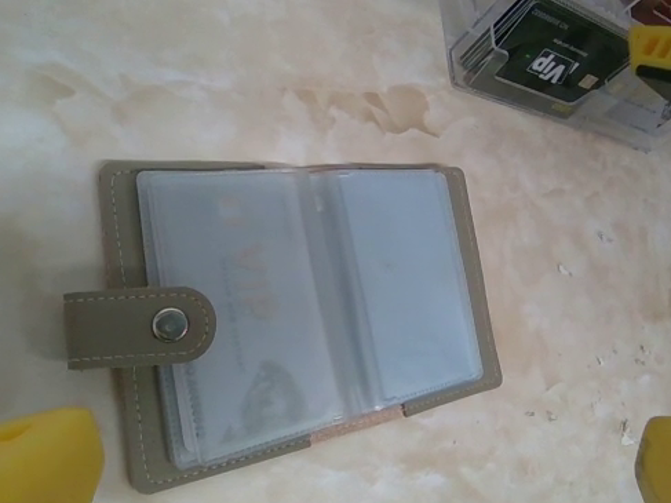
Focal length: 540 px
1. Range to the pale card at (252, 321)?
about 18.5 centimetres
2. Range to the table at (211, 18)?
about 21.6 centimetres
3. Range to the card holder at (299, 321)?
about 19.3 centimetres
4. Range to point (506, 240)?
about 27.6 centimetres
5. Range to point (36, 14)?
about 18.2 centimetres
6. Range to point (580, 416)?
about 27.3 centimetres
